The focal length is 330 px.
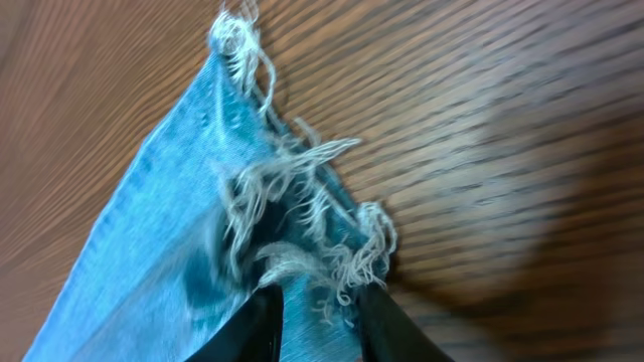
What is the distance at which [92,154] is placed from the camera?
0.21 metres

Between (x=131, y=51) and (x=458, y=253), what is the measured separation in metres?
0.19

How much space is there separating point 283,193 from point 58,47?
222mm

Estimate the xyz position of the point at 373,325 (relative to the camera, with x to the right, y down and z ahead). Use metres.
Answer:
(0.012, 0.032, 0.072)

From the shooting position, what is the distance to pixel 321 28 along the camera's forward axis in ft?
0.37

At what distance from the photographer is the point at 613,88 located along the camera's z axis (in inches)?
2.88

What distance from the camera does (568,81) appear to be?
0.254ft

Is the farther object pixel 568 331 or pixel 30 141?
pixel 30 141

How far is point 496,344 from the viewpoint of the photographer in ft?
0.30

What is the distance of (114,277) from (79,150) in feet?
0.30

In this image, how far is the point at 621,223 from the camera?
7.4 cm

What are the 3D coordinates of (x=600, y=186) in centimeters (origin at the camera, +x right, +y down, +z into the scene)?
(6.6, 0.2, 7.6)

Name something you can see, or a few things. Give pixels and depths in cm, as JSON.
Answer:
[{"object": "jeans", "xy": [151, 231], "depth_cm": 17.2}, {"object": "brown wooden tabletop", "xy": [483, 120], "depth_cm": 8.8}]

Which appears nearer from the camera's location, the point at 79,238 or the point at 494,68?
the point at 494,68

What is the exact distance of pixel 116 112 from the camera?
0.625 ft

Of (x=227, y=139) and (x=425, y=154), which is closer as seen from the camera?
(x=425, y=154)

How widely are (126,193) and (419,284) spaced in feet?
0.53

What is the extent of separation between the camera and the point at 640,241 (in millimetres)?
73
